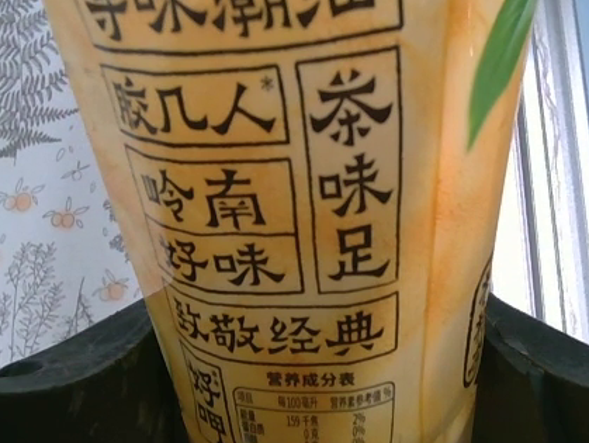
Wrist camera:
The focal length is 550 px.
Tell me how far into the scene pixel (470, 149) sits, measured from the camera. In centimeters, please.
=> It's about 6.2 cm away.
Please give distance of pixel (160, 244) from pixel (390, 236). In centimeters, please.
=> Around 2.8 cm, point to point.
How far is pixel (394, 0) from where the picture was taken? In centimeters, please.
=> Around 5.0 cm.
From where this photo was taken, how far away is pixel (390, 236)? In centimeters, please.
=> Its depth is about 6.3 cm.
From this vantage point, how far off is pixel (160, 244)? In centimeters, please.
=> I'd estimate 6.8 cm.
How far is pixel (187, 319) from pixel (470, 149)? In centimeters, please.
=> Just about 4.2 cm.
